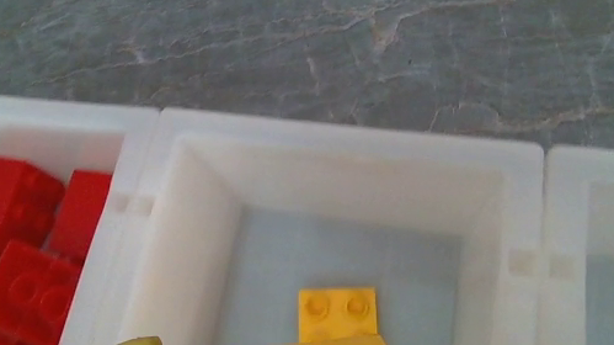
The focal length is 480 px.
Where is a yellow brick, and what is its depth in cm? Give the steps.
Position in the image: (332, 314)
Endpoints: (300, 316), (376, 314)
Size in the image = √((376 - 300)² + (316 - 314)²) = 76 px
True size ≈ 3.1 cm
Depth = focal length · true size / size in the image = 480 · 3.1 / 76 = 19.6 cm
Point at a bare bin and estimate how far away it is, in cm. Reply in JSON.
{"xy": [272, 210], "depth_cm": 21.9}
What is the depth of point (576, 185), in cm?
12.8
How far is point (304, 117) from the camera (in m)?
0.242
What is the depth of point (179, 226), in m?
0.164
